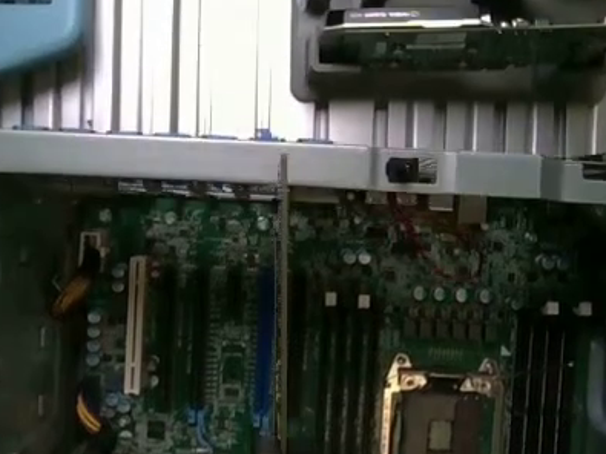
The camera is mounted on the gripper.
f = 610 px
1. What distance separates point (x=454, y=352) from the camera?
About 40.0cm.
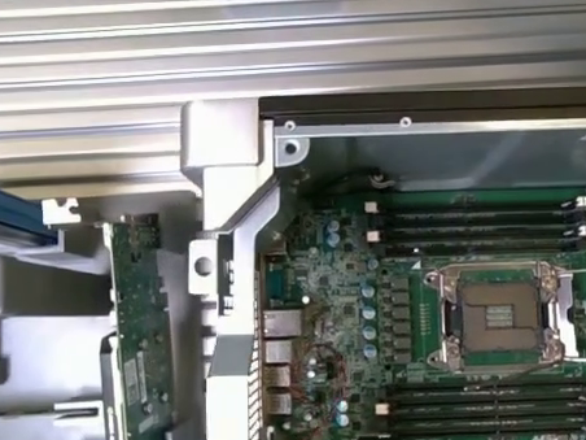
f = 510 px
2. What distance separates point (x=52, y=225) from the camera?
About 27.1cm.
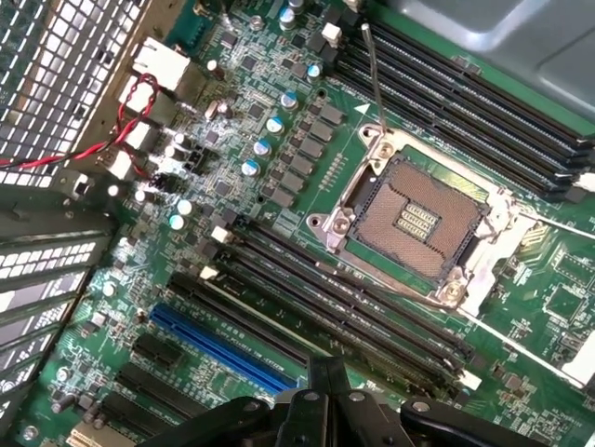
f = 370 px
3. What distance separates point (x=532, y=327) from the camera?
About 19.9cm.
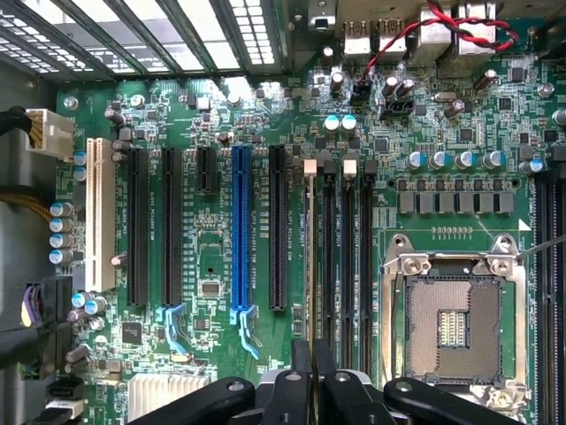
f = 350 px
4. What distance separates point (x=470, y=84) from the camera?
About 19.1cm.
